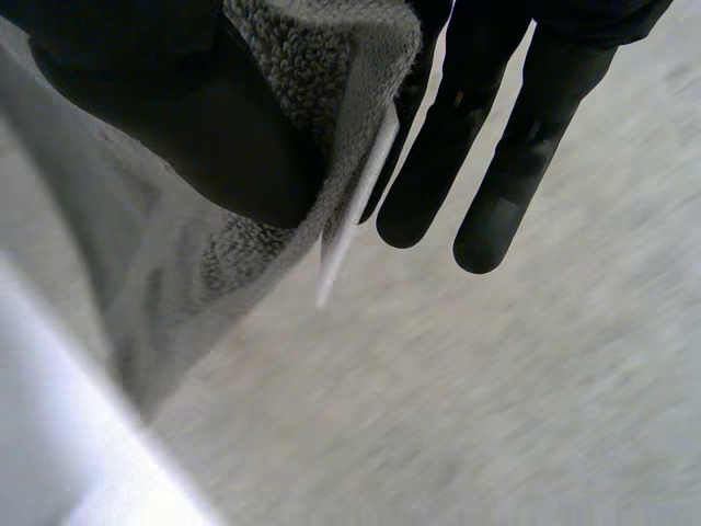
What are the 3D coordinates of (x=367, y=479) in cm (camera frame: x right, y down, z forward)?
(2.7, 28.5, 55.6)

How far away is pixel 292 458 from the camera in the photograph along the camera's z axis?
0.549 meters

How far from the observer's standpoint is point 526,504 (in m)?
0.572

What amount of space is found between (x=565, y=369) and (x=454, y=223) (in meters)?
0.248

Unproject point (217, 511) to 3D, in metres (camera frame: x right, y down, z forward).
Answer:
(-0.164, 0.320, 0.544)

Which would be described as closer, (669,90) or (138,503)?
(138,503)

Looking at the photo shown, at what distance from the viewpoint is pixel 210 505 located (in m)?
0.543

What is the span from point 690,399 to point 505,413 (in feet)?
0.855

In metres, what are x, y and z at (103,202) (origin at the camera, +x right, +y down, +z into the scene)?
(-0.298, -0.070, 0.526)

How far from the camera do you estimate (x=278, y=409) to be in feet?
1.792

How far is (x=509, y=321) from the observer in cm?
56.4

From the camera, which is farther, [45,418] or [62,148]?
[62,148]

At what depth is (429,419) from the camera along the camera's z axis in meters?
0.560

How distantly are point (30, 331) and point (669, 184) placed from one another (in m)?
0.812

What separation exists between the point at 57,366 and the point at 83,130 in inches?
11.01

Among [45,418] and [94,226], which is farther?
[94,226]

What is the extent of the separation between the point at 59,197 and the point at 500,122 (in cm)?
56.0

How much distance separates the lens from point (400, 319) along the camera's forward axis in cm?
55.4

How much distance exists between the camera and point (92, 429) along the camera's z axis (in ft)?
1.495

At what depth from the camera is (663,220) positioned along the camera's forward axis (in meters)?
0.576

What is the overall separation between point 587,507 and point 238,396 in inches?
19.35
